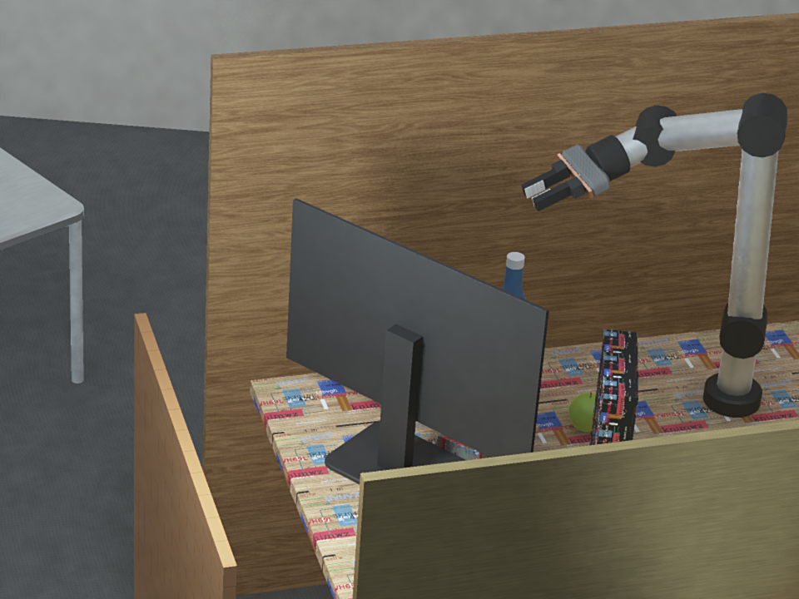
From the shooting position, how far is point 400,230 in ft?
14.540

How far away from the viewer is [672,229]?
15.125 feet

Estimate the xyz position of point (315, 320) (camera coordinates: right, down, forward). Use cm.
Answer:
(-14.2, 3.6, 391.9)

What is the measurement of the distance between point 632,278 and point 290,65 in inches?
35.20

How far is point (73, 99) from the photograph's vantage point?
6.466m

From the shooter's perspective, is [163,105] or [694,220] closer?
[694,220]

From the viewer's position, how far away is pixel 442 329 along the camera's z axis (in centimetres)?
374.2

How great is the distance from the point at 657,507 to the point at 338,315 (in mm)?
654

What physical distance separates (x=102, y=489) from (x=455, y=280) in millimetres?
1635

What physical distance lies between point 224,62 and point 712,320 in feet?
4.021

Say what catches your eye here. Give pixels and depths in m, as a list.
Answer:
- monitor (411, 345): 3.761 m

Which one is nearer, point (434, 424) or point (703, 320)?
point (434, 424)

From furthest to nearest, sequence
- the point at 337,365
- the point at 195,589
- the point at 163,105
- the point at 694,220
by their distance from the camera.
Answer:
1. the point at 163,105
2. the point at 694,220
3. the point at 337,365
4. the point at 195,589

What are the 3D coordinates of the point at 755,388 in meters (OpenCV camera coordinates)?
(0.632, 0.159, 4.147)

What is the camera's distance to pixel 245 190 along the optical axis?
14.070ft

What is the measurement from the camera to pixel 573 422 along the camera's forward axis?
4041 millimetres

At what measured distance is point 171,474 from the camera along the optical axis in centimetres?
379.6

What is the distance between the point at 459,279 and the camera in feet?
12.052
